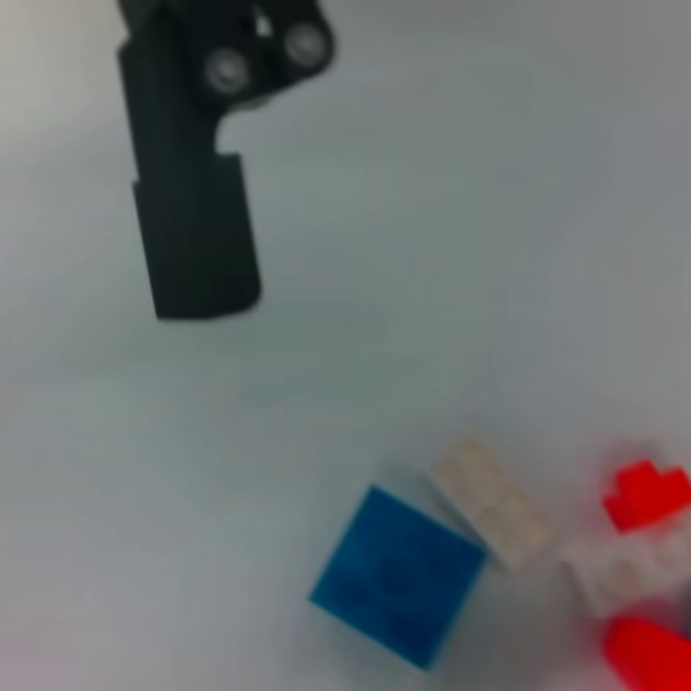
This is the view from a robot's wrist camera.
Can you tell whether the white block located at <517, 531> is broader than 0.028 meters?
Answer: No
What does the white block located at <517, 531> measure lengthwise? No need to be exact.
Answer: 0.03 meters
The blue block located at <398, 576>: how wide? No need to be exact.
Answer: 0.03 meters
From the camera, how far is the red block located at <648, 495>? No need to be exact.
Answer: 0.22 meters
